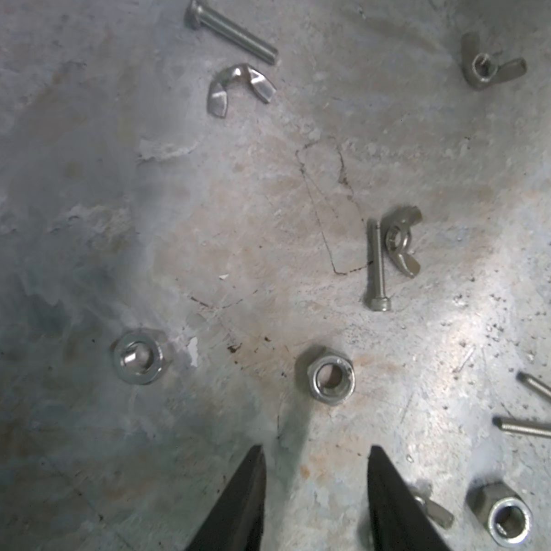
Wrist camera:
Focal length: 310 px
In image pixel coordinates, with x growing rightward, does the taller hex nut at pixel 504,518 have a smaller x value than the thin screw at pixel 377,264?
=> no
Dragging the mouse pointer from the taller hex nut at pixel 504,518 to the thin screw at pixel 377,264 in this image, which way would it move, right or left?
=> left
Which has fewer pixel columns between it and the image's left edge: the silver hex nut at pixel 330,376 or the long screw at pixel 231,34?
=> the long screw
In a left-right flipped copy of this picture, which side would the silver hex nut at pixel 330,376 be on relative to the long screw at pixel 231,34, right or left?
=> left
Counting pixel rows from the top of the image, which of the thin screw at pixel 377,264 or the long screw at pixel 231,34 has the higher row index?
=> the thin screw
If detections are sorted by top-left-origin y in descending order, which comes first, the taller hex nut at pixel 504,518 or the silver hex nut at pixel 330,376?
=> the taller hex nut
